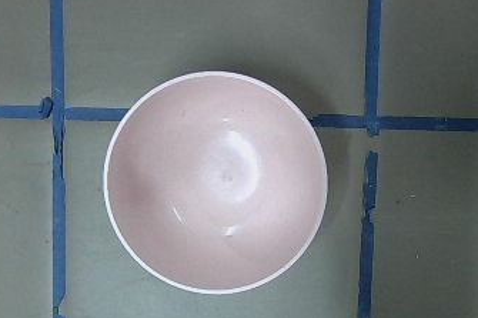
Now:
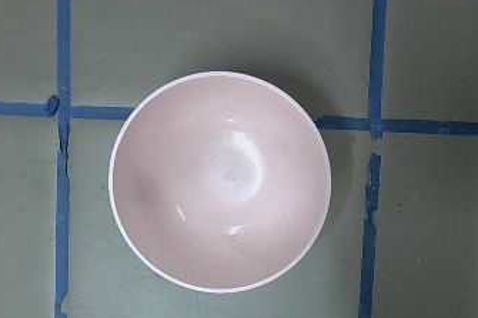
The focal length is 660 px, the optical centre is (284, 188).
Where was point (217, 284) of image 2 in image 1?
[214, 285]
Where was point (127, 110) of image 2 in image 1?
[122, 111]
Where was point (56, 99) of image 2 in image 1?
[50, 101]
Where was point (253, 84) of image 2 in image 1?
[247, 84]
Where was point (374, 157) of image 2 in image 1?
[371, 155]
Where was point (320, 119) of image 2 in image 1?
[315, 117]
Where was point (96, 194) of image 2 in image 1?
[92, 196]
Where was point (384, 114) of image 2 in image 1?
[380, 112]
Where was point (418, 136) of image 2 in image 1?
[415, 133]
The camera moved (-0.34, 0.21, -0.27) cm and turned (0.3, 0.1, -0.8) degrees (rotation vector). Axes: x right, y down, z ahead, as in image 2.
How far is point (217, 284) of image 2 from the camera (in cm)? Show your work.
In image 1: (214, 285)
Lens distortion: small
Corrected for the turn = (214, 285) rotated by (-0.3, -0.1, 0.8) degrees = (211, 288)
Parallax in x = 211 - 217 = -6 px, too small to triangulate
Estimated depth ≈ 45.4 cm
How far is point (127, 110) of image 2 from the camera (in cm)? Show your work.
In image 1: (122, 111)
Lens distortion: small
Corrected for the turn = (122, 111) rotated by (-0.3, -0.1, 0.8) degrees = (122, 112)
Parallax in x = 122 - 127 = -5 px, too small to triangulate
Estimated depth ≈ 50.7 cm
